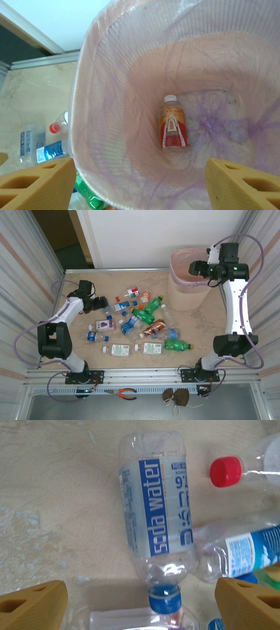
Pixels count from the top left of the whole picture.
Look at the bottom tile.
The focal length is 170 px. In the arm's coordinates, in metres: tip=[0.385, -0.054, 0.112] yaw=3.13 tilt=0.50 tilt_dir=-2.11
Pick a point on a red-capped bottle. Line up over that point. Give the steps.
Red-capped bottle: at (225, 471)
Spot straight below the gripper: (116, 553)
Gap right in the image ≈ 0.106 m
Gap up in the image ≈ 0.086 m
Image right, in the arm's axes = (cos(yaw), sin(yaw)) = (cos(3.13), sin(3.13)) = (-1.000, 0.012)
Image up, in the arm's axes = (-sin(yaw), cos(yaw)) = (-0.012, -1.000)
Move = gap right × image right + gap up × image up = 0.106 × (-1.000, 0.012) + 0.086 × (-0.012, -1.000) = (-0.107, -0.085) m
Goal = tip + move = (0.385, -0.054) + (-0.107, -0.085) = (0.278, -0.139) m
Distance to move = √((-0.107)² + (-0.085)²) = 0.137 m
Lined up before the move (within 0.02 m)? 0.137 ≥ 0.02, so no
